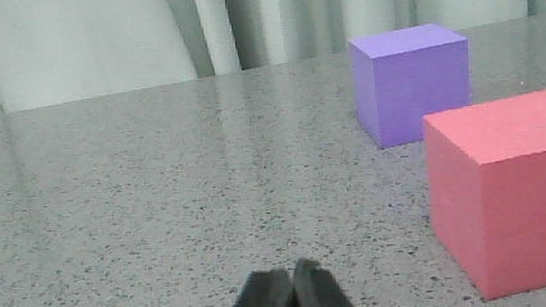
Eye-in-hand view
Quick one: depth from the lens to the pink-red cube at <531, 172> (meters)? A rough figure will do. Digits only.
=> 0.23
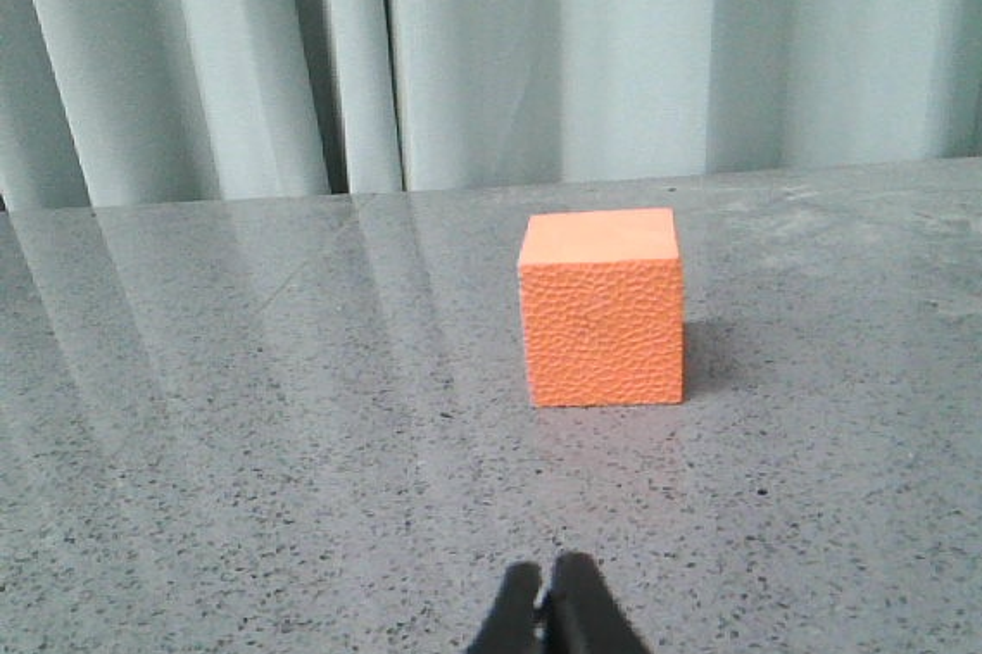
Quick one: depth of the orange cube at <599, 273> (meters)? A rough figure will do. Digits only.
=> 0.30
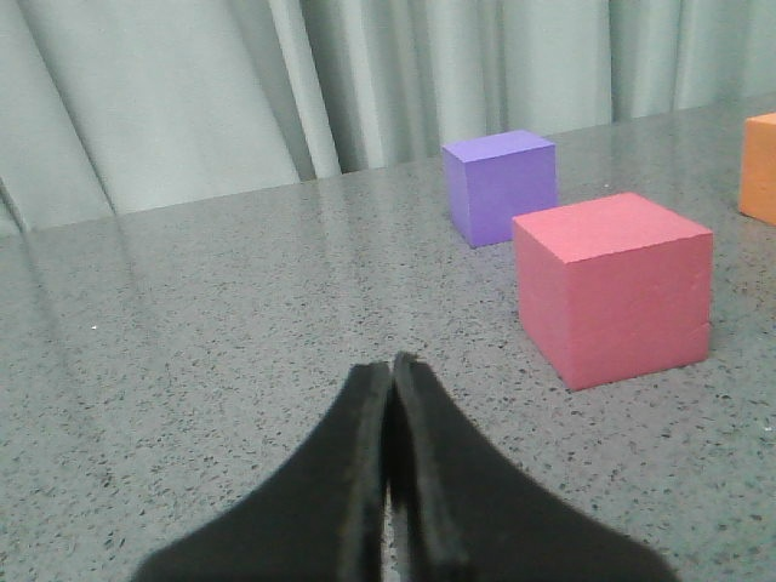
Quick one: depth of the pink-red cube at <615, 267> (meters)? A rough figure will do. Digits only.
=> 0.23
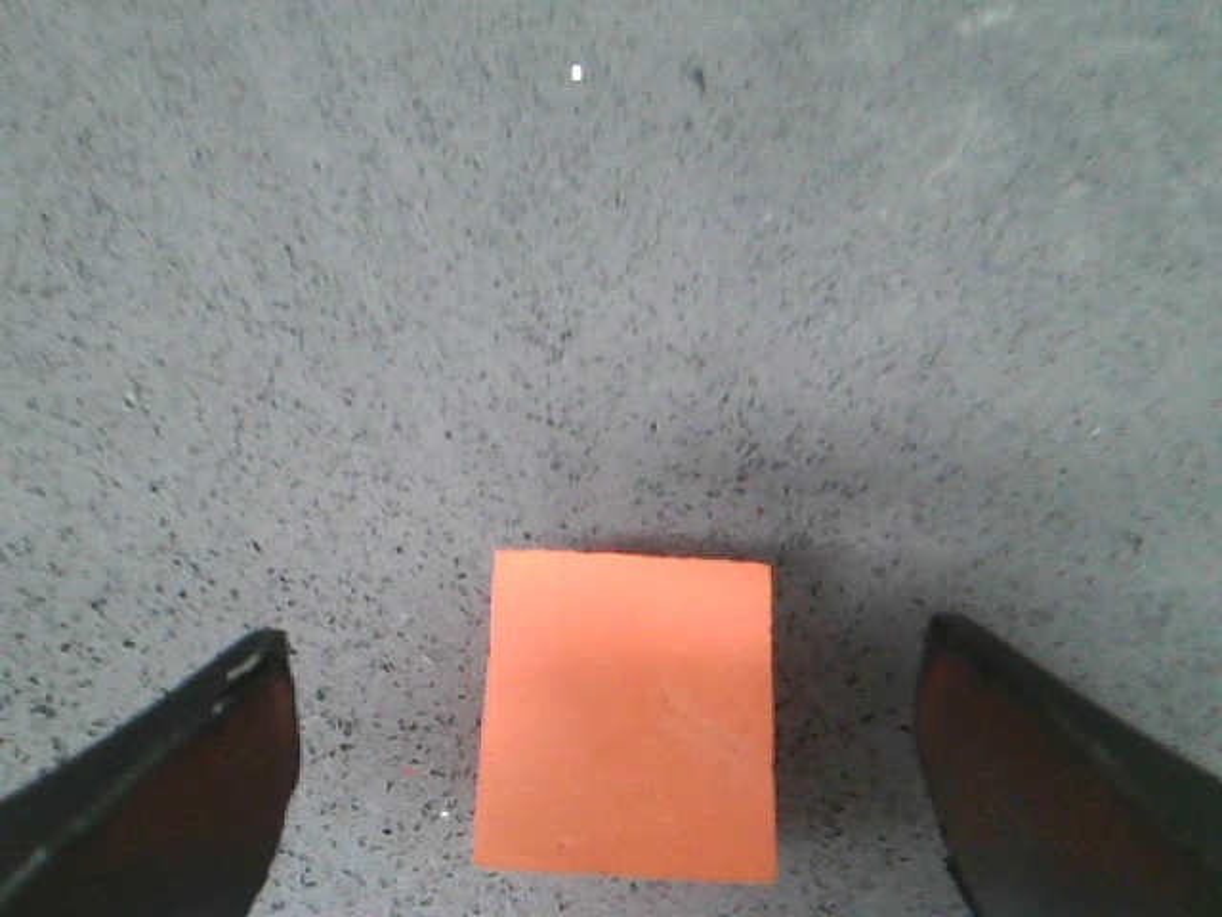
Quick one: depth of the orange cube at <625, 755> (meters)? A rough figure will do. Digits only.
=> 0.19
